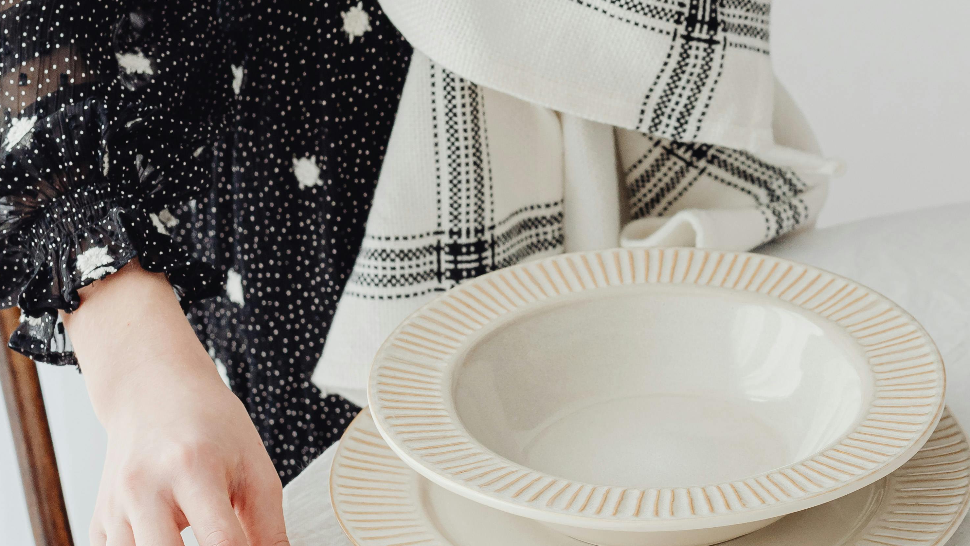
- How distant is the white ceramic bowl at pixel (655,392) from the white kitchen towel at pixel (580,63)?
- 21.7 centimeters
